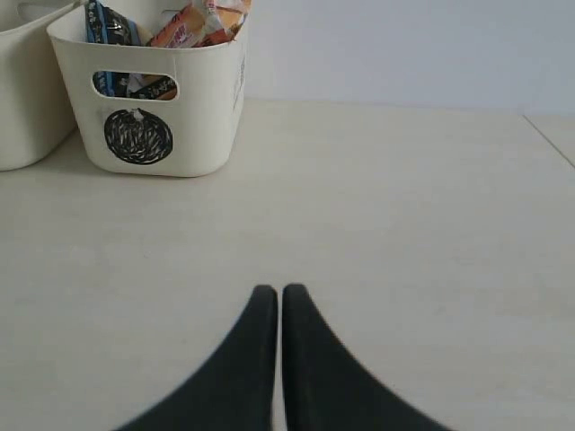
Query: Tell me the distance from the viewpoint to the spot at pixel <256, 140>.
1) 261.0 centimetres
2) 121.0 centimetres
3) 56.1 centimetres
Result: 3
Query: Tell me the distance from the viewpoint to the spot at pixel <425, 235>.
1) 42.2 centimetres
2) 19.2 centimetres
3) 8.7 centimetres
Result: 1
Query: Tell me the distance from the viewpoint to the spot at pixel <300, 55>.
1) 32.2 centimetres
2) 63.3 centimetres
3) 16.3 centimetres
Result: 2
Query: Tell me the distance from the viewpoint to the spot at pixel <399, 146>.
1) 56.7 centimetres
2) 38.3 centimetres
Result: 1
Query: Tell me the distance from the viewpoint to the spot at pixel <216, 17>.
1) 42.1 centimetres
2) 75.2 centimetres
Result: 1
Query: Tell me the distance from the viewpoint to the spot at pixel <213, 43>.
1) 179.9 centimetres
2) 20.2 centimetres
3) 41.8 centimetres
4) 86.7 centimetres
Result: 3
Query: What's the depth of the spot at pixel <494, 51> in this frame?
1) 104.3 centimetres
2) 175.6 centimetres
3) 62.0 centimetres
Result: 3
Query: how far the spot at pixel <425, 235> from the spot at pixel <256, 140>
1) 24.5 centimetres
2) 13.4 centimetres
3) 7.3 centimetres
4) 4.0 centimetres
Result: 1
